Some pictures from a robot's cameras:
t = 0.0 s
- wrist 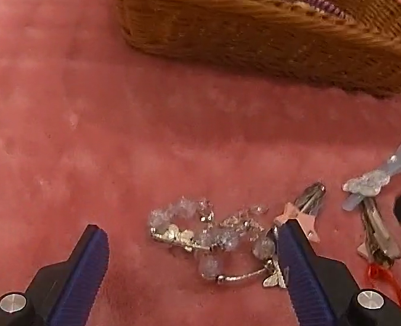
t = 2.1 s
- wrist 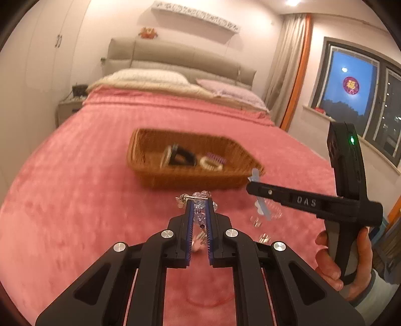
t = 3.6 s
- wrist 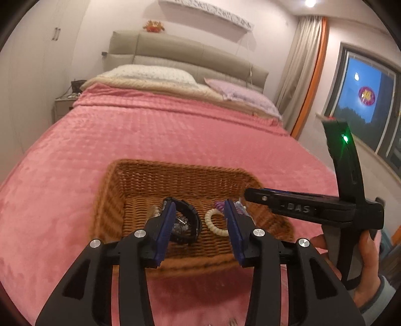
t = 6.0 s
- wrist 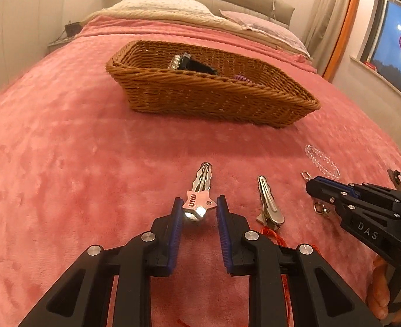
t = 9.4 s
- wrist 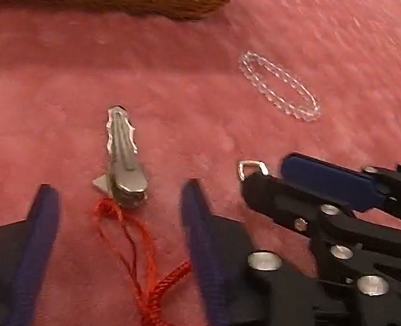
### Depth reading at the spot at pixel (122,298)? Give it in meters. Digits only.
0.129

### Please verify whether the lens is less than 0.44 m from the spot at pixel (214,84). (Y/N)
Y.

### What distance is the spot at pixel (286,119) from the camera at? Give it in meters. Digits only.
0.238

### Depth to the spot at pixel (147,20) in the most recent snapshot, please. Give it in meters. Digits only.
0.244

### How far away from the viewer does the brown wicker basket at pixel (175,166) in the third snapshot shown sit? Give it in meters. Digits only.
0.268

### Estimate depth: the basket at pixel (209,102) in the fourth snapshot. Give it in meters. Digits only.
0.196

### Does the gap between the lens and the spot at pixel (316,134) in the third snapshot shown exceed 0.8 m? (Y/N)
Y.

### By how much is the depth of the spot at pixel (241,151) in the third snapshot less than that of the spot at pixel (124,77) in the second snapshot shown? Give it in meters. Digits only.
0.350

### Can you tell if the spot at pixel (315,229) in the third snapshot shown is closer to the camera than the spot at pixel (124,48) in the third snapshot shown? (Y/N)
Y.

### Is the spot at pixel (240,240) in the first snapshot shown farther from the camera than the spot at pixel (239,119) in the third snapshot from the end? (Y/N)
N.

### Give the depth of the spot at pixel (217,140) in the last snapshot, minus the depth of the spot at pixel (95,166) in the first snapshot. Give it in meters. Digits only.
0.040

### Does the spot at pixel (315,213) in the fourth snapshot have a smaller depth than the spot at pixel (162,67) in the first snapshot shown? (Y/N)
Y.

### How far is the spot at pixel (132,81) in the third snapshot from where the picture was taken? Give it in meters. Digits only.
0.810

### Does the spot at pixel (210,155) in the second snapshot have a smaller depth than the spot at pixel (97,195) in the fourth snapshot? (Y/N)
N.

